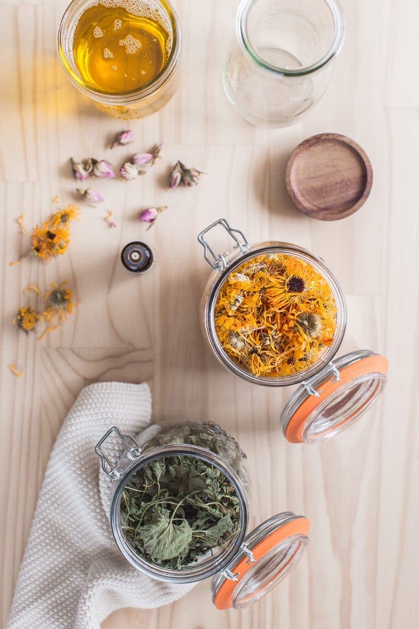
Question: Need to know how long the glass clamp lid at (x=334, y=397) is before moving on.
Answer: around 0.094 metres

Question: Is the round wooden lid at (x=328, y=176) more than 0.11 metres wide, edge to edge? Return a boolean.
Answer: false

Question: What is the true length of the glass jar of dried calendula at (x=286, y=331), not its size in pixels?
Answer: around 0.174 metres

Question: How wide is the clear glass jar rim at (x=195, y=568), so I know how far to open the claw?
Answer: around 0.099 metres

Question: The glass jar of dried calendula at (x=286, y=331) — how wide is it in reality?
Answer: around 0.097 metres

Question: Set the gripper width for the glass jar of dried green leaves at (x=195, y=512): how wide is it?
Answer: around 0.112 metres

Question: Estimate the physical length of the orange silicone gasket lid at (x=329, y=389) from the picture.
Answer: around 0.088 metres

